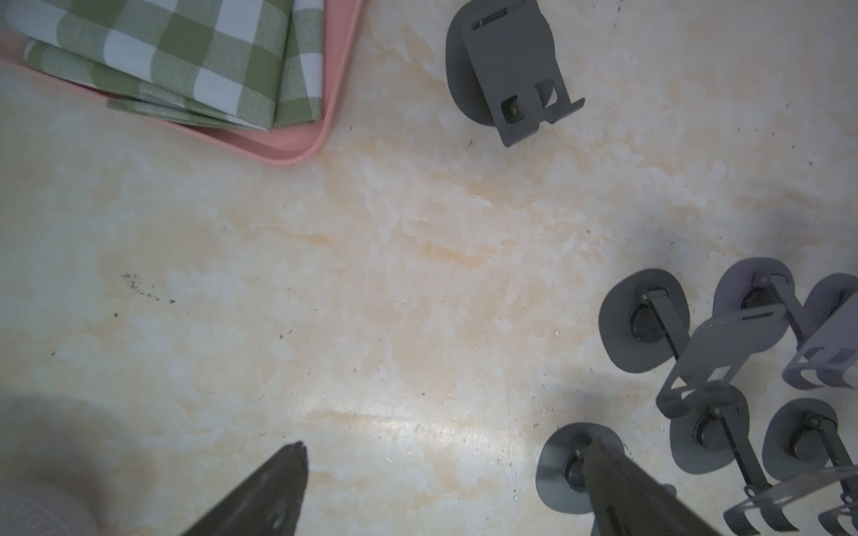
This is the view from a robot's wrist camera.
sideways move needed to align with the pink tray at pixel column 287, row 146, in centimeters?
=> 10.4 left
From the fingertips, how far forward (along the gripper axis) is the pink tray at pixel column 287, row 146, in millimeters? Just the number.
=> 162
